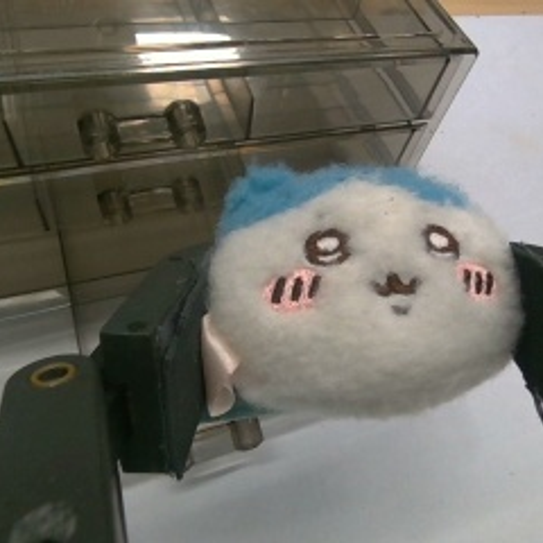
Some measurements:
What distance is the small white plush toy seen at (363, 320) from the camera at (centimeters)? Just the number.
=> 7.2
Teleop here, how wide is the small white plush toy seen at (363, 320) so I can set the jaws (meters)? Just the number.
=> 0.052
